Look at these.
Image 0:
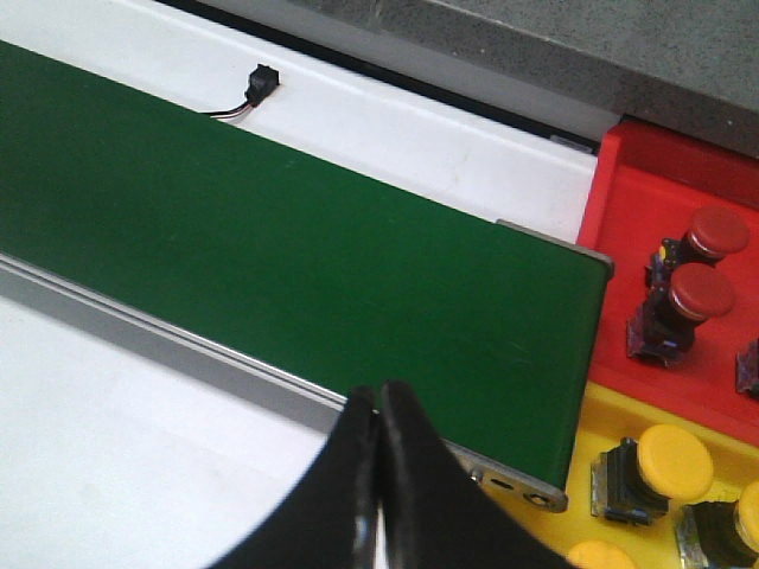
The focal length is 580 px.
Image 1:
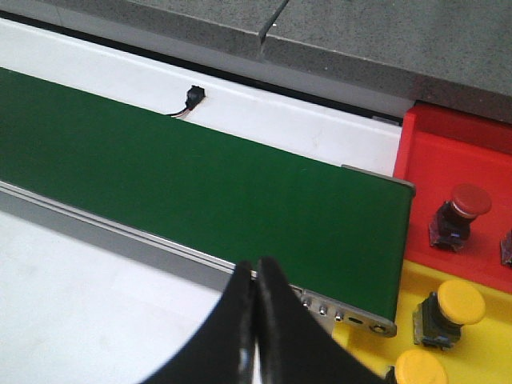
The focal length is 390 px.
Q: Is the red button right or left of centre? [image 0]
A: Right.
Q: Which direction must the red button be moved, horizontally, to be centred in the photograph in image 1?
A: Left.
